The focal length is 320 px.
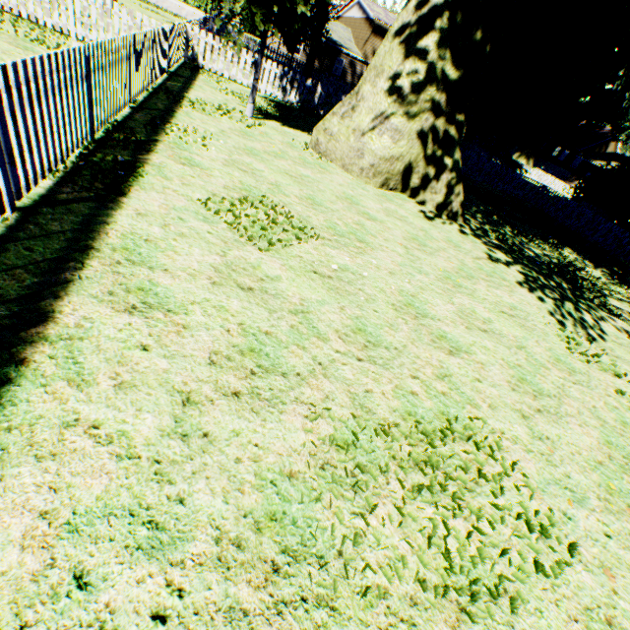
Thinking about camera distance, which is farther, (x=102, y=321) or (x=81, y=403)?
(x=102, y=321)

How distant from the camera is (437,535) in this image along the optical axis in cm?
250

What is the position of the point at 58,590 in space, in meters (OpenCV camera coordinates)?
(-1.30, 1.39, 1.59)

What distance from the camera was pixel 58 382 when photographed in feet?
7.57

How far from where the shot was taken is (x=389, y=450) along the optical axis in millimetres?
2910

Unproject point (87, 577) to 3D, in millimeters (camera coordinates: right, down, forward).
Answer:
(-1200, 1382, 1659)

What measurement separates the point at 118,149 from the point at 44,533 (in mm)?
5729

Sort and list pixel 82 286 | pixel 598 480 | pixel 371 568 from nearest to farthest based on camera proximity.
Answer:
pixel 371 568
pixel 82 286
pixel 598 480

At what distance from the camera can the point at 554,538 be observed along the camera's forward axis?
286cm

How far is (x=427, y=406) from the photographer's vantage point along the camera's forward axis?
3518mm

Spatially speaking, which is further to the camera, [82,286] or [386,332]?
[386,332]

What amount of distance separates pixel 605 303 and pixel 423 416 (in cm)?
1110

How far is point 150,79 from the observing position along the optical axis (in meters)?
8.38

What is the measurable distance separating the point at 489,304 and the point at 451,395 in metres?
3.25

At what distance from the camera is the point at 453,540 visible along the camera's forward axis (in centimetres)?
251

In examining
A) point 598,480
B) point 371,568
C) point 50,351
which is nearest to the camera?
point 371,568

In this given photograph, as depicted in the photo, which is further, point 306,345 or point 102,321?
point 306,345

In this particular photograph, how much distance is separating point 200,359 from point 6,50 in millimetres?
9232

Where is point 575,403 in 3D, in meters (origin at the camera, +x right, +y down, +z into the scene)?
(3.88, 1.31, 4.69)

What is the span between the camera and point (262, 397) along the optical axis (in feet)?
9.30

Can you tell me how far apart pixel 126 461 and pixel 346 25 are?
5838cm

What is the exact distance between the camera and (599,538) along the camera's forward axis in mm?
3037

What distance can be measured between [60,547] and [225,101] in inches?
496
